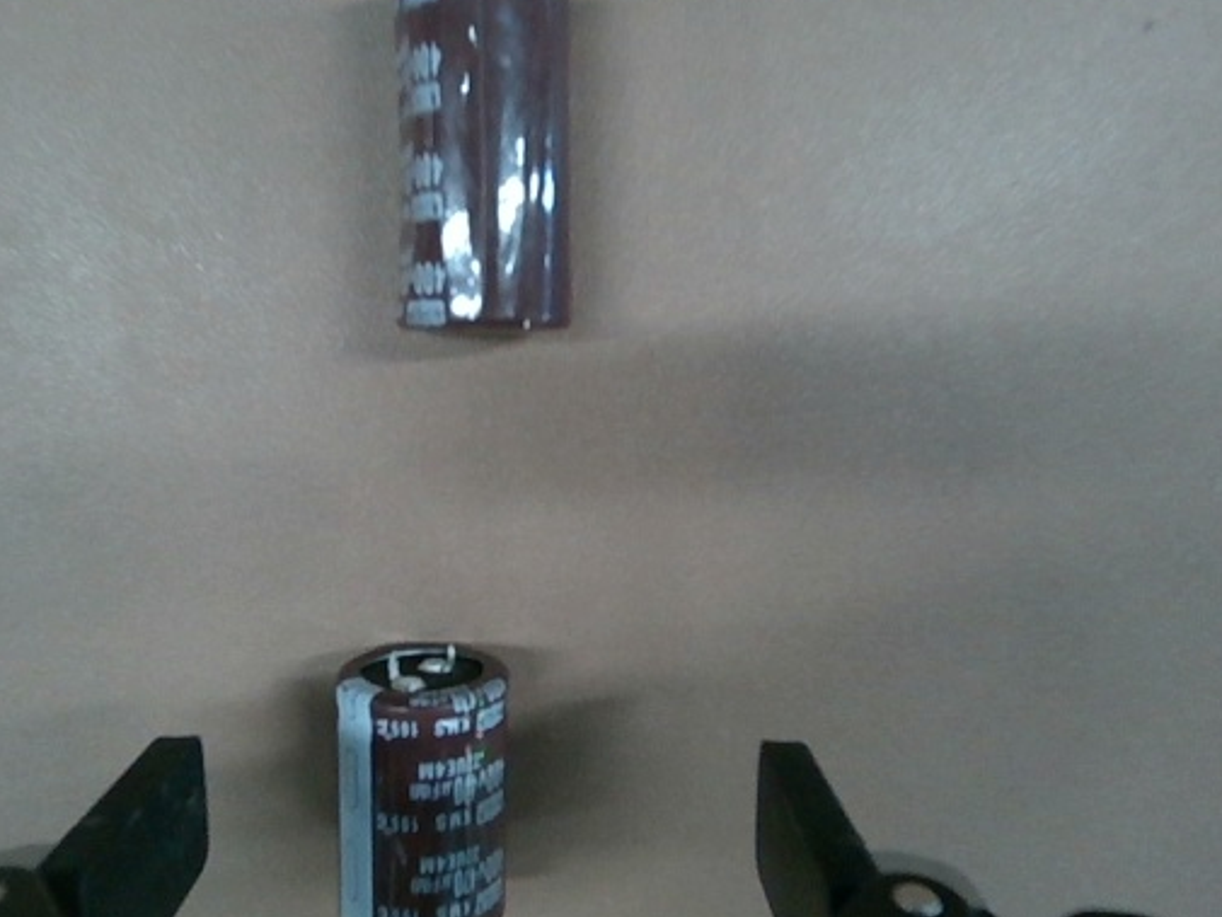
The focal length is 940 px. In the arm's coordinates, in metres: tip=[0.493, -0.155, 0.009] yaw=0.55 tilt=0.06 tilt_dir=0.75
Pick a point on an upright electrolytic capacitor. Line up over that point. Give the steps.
Upright electrolytic capacitor: pixel (424, 804)
Spot straight below the gripper: (481, 793)
Offset right in the image ≈ -0.009 m
Offset up in the image ≈ 0.002 m
Image right, in the arm's axes = (cos(yaw), sin(yaw)) = (cos(0.55), sin(0.55)) = (0.853, 0.523)
Image up, in the arm's axes = (-sin(yaw), cos(yaw)) = (-0.523, 0.853)
Move = offset right × image right + offset up × image up = -0.009 × (0.853, 0.523) + 0.002 × (-0.523, 0.853) = (-0.009, -0.003) m
New position = tip + move = (0.493, -0.155) + (-0.009, -0.003) = (0.484, -0.158) m
Distance to move = √((-0.009)² + (-0.003)²) = 0.009 m
Already lined up (within 0.02 m)? 0.009 < 0.02, so yes
